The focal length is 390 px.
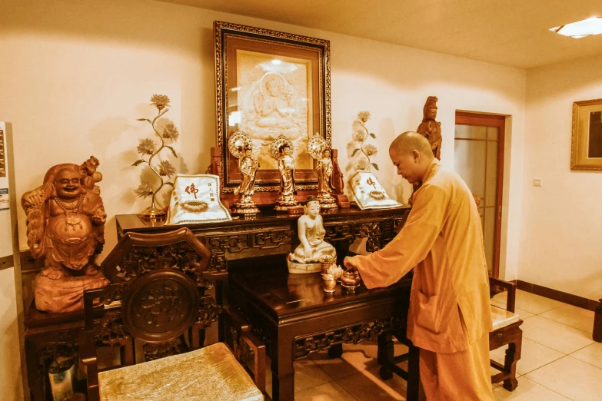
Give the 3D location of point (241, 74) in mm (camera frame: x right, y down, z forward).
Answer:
(-414, -878, 2721)

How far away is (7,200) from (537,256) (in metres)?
5.06

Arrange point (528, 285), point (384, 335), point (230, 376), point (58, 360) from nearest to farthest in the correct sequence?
point (230, 376) → point (58, 360) → point (384, 335) → point (528, 285)

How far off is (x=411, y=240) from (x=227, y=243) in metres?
1.04

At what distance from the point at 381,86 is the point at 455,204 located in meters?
1.90

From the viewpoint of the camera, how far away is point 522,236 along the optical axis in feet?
15.6

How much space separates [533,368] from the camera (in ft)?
9.45

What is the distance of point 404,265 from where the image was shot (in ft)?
6.41

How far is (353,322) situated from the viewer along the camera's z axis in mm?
2043

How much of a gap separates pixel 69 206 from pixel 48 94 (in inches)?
29.3

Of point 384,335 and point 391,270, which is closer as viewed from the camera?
point 391,270

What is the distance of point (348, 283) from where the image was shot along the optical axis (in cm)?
213

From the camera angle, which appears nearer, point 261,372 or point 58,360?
point 261,372

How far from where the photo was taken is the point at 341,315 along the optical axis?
2.00m

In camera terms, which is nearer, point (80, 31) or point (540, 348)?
point (80, 31)

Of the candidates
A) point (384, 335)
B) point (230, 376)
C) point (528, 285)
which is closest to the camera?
point (230, 376)

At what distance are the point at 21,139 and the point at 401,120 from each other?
9.67ft

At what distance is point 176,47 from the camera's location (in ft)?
8.64

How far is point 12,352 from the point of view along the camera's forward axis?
6.68ft

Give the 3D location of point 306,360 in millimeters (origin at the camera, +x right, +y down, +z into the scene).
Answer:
(41, 1221, 2965)

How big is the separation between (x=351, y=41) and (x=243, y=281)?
222 centimetres

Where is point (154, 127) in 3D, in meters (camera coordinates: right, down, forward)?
(-0.97, -0.49, 2.59)

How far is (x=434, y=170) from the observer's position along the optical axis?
206 centimetres
